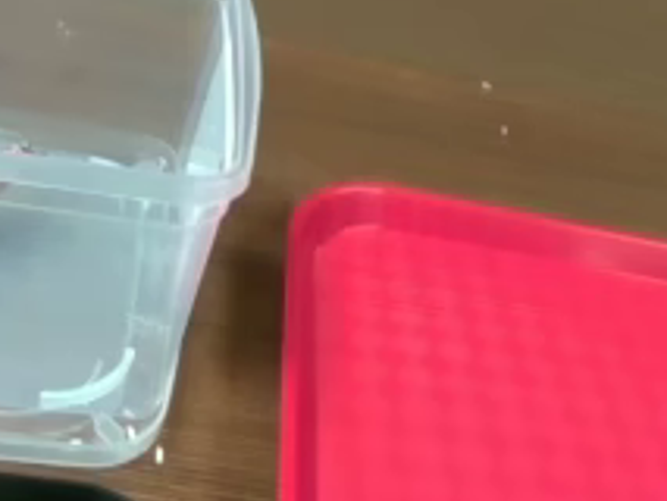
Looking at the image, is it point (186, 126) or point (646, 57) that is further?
point (646, 57)

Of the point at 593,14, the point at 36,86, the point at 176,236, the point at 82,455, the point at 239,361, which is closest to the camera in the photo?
the point at 176,236

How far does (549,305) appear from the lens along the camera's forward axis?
1.450 ft

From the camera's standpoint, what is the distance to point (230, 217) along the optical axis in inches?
17.32

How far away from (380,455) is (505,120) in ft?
0.972

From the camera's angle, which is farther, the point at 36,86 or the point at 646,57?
the point at 646,57

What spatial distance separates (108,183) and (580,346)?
239 mm

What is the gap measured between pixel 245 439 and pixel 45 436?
6.7cm

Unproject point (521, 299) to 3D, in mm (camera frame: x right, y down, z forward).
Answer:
(81, 20, 442)

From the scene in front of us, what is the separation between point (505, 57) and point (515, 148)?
8.5 cm

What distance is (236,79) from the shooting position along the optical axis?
0.323m

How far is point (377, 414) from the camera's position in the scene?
36.1cm

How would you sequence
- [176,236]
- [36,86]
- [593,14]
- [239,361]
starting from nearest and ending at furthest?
[176,236], [239,361], [36,86], [593,14]

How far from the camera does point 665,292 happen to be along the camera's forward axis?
1.560ft

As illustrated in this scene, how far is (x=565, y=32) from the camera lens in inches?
24.09

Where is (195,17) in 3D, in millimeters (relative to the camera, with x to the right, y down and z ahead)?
(-56, -95, 410)

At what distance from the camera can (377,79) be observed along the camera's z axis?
0.592m

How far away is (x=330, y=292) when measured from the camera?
412 mm

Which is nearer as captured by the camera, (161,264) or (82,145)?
(161,264)

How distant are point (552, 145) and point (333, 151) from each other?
14.4 centimetres

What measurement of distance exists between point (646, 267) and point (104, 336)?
0.281m

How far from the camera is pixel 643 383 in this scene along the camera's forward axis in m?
0.413

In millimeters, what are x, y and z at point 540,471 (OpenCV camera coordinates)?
(72, 76, 358)
